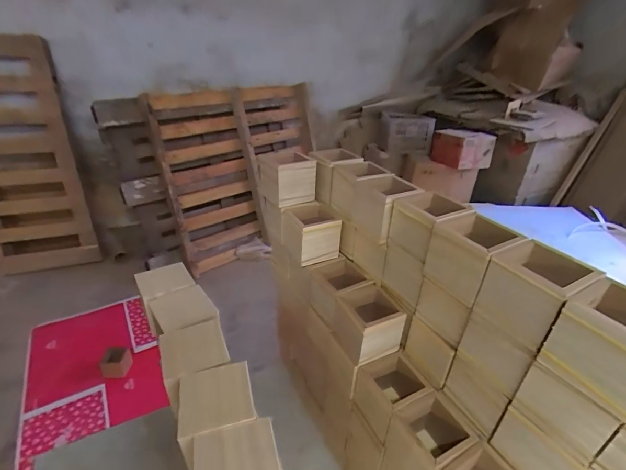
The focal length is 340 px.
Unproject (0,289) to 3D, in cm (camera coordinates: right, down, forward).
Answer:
(-173.6, 30.0, 190.7)

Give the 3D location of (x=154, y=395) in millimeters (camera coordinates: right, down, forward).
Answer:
(-703, 711, 1519)

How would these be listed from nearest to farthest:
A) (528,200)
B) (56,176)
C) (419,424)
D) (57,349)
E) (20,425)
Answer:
1. (419,424)
2. (20,425)
3. (57,349)
4. (56,176)
5. (528,200)

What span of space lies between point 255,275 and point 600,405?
1.975m

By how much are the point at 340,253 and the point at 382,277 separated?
11.9cm

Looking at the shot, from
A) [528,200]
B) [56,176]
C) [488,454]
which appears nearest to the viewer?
[488,454]

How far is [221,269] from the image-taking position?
224.1 cm

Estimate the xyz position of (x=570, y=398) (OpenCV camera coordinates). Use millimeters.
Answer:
(287, 182, 383)

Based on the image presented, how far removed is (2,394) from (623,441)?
210.3 centimetres

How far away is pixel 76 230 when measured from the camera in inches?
87.67

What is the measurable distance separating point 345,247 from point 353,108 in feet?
5.602

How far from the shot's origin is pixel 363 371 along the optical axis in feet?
1.973

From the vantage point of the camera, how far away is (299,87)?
199.9cm

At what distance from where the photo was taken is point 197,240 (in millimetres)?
2193

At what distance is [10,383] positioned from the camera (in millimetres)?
1551

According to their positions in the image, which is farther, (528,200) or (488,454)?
(528,200)

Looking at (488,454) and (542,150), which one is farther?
(542,150)

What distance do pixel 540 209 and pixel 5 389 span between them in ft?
10.246

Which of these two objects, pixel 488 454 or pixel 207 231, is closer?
pixel 488 454

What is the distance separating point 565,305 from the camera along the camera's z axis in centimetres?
35.8

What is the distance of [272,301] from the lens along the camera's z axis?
2095 mm

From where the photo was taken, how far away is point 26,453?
4.197 ft

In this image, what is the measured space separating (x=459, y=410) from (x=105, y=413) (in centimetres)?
149.2
